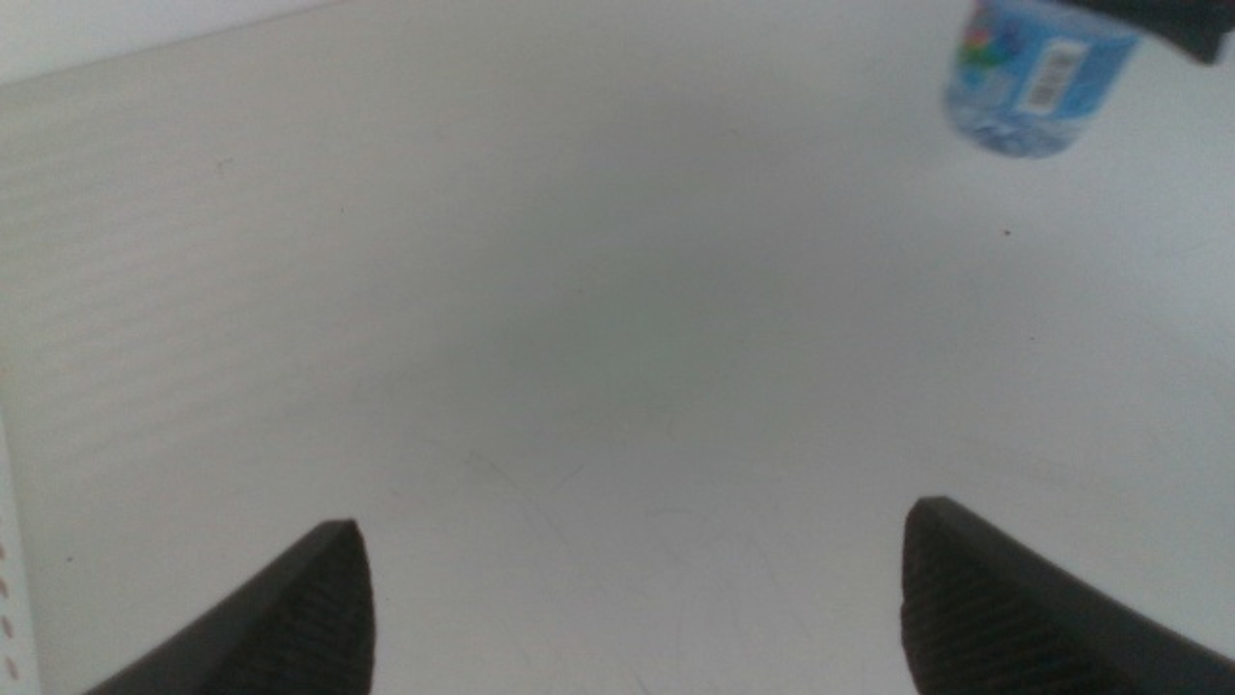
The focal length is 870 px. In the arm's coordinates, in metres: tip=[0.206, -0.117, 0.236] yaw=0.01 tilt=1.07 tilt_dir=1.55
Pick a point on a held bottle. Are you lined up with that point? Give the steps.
Held bottle: pixel (1035, 70)
Spot straight below the gripper: below the image
Offset right in the image ~ 0.178 m
Offset up in the image ~ 0.262 m
Image right, in the arm's axes = (cos(yaw), sin(yaw)) = (cos(0.01), sin(0.01)) = (1.000, 0.010)
Image up, in the arm's axes = (-sin(yaw), cos(yaw)) = (-0.010, 1.000)
Move = offset right * image right + offset up * image up = 0.178 * (1.000, 0.010) + 0.262 * (-0.010, 1.000) = (0.175, 0.264) m
New position = tip + move = (0.206, -0.117) + (0.175, 0.264) = (0.381, 0.147) m
Length of the move = sqrt(0.175**2 + 0.264**2) = 0.317 m
Lined up (within 0.02 m)? 0.317 >= 0.02, so no
